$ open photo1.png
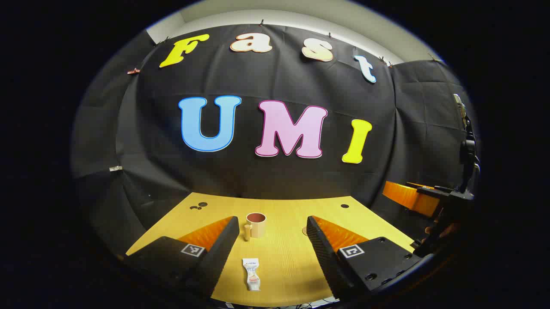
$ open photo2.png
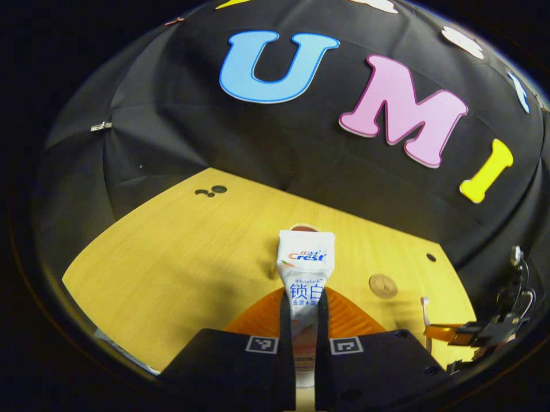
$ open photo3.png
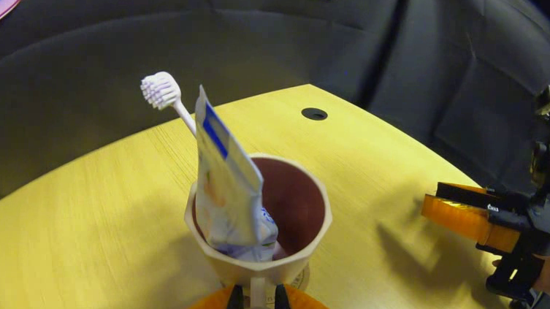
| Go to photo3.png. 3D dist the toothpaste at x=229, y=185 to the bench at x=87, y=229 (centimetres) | 25.9 |
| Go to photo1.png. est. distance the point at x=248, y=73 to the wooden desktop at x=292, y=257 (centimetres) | 93.2 |
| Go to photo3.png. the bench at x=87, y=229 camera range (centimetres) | 20.8 |
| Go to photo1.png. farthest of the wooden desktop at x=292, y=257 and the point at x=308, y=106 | point at x=308, y=106 |
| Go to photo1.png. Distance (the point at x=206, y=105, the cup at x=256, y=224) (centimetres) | 66.3 |
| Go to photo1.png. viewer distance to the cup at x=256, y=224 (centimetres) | 45.9 |
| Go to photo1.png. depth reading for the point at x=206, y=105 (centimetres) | 59.2 |
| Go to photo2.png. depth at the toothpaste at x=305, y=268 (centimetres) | 13.0 |
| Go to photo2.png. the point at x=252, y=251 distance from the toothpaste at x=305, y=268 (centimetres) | 29.7 |
